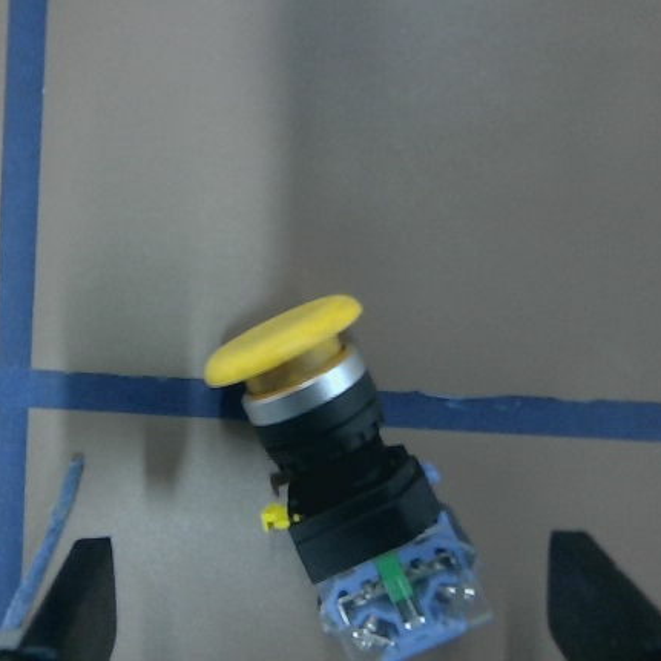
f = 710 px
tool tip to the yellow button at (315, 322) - 52 millimetres.
